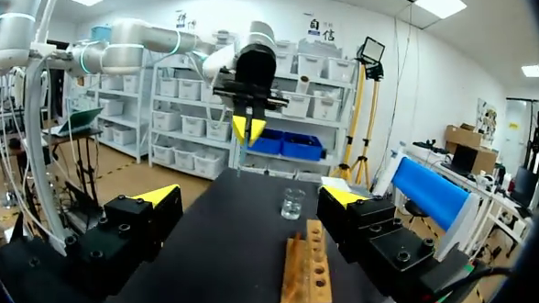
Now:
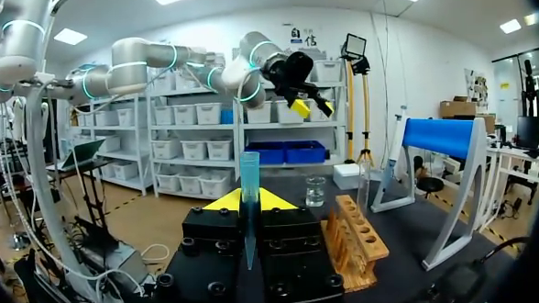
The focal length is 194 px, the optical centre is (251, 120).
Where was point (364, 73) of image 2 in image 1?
[376, 80]
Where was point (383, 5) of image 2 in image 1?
[409, 15]
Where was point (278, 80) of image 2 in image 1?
moved
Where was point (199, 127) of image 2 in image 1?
[201, 104]
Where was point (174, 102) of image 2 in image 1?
[181, 75]
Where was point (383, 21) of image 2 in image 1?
[406, 31]
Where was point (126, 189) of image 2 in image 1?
[121, 154]
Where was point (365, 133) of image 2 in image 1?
[365, 140]
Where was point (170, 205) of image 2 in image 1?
[161, 176]
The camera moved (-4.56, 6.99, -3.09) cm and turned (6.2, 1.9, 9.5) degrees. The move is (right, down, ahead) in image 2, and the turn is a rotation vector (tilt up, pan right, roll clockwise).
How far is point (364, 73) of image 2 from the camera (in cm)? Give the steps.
Same point in image 1: (376, 80)
Lens distortion: too large to triangulate
Depth ≈ 191.2 cm
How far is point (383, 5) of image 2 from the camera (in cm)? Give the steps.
Same point in image 1: (409, 15)
Lens distortion: too large to triangulate
Depth ≈ 200.4 cm
